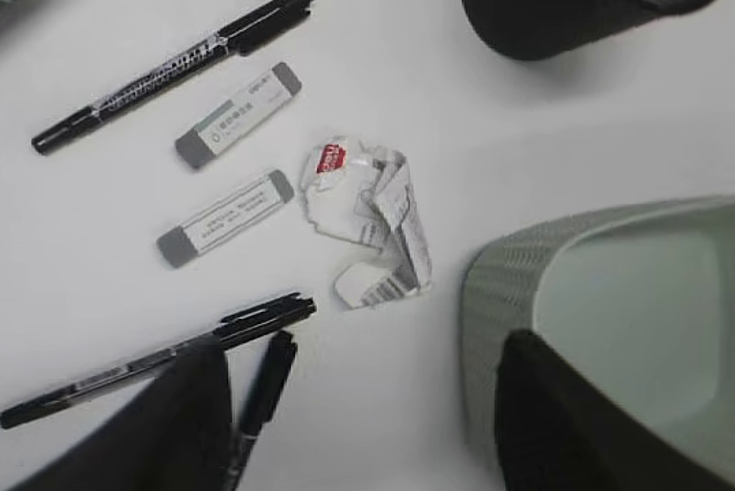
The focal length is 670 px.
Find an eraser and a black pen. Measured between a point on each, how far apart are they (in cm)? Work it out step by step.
Eraser: at (243, 112), depth ≈ 30.2 cm
Black pen: at (241, 37), depth ≈ 30.3 cm
Offset in the image plane ≈ 3.4 cm
Depth offset = 30.3 - 30.2 = 0.1 cm
Distance = √(offset in the image plane² + depth offset²) = √(3.4² + 0.1²) = 3.4 cm
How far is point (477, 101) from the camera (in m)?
0.351
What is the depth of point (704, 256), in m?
0.402
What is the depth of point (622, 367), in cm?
38.6
